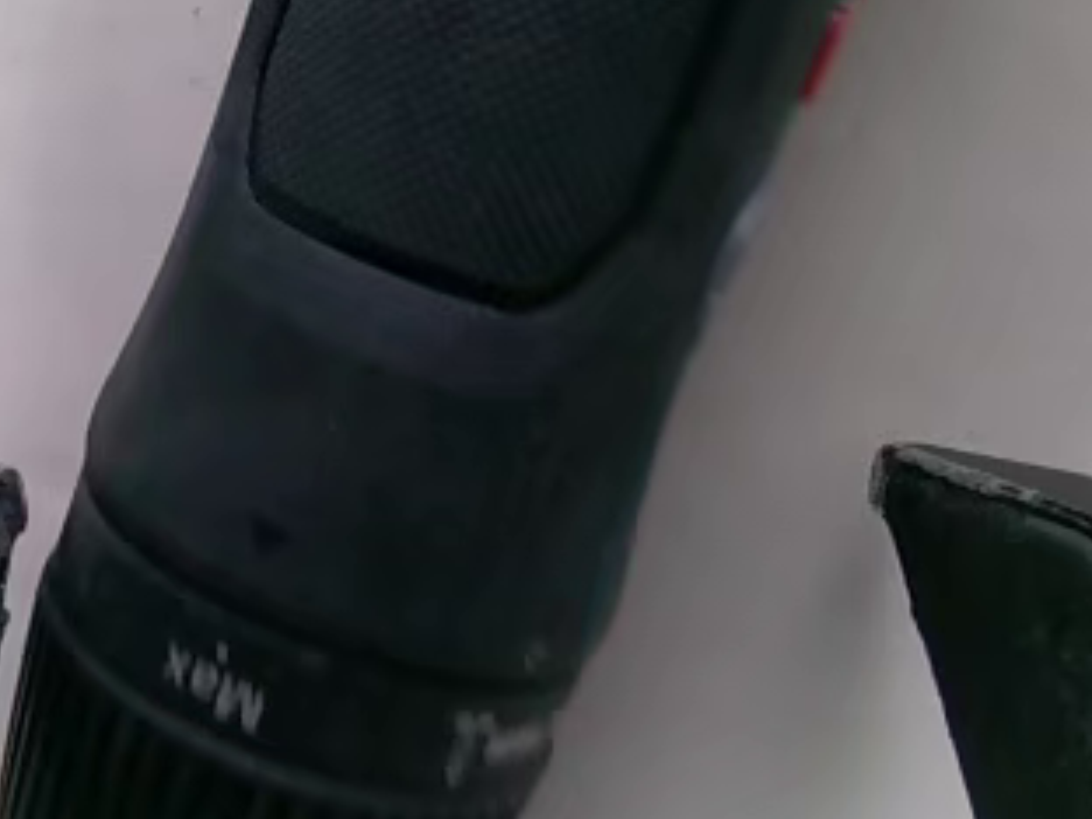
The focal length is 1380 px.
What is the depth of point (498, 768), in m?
0.09
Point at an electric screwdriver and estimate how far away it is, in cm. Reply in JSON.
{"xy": [463, 222], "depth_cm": 7.9}
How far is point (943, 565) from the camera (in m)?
0.09
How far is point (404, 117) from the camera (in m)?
0.08
